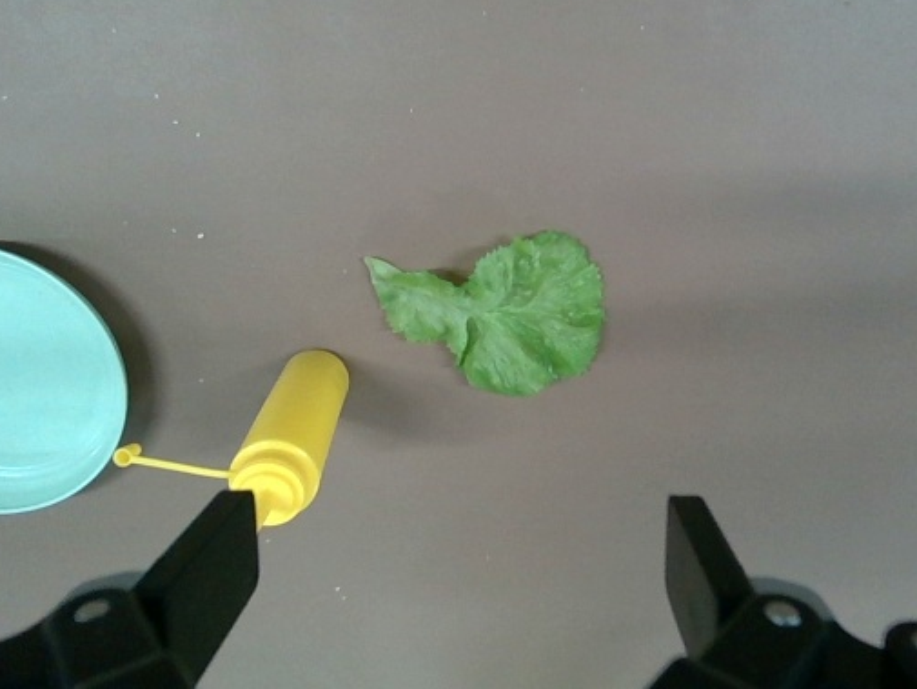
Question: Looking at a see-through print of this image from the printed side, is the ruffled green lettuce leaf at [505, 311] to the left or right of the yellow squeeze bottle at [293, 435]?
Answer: right

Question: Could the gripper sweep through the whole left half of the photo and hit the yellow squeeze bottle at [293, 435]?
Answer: yes

